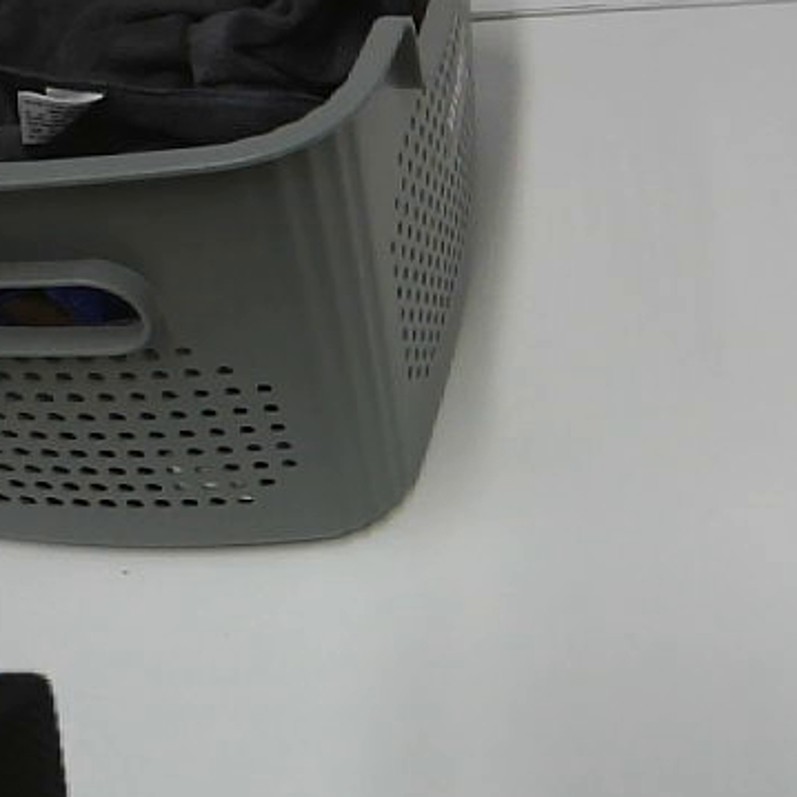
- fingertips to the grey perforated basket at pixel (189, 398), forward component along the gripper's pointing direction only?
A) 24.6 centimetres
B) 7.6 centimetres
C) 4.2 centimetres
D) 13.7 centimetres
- A) 24.6 centimetres
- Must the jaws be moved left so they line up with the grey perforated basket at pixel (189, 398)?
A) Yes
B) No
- A) Yes
